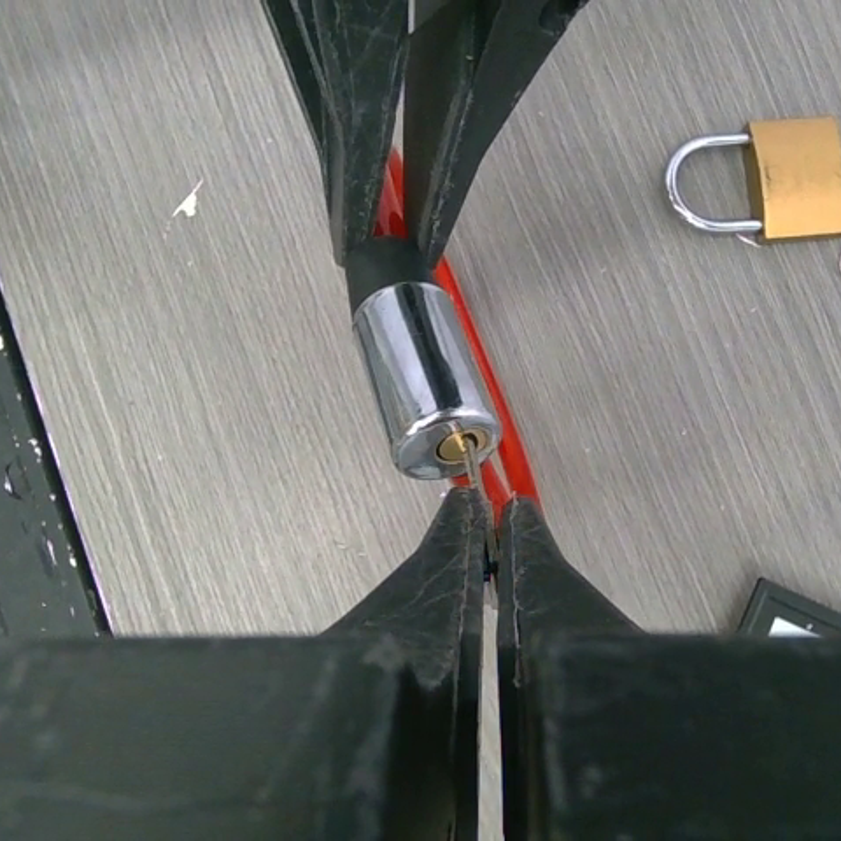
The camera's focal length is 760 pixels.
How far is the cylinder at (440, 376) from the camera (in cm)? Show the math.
Physical span ≈ 2.2 cm
Edges: (376, 394), (477, 366)
Apparent span = √((477 - 376)² + (394 - 366)²) = 105 px
Distance = focal length × physical span / apparent span = 760 × 2.2 / 105 = 15.9 cm
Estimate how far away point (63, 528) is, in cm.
36.5
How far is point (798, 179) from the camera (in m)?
0.41
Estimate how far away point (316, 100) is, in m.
0.18
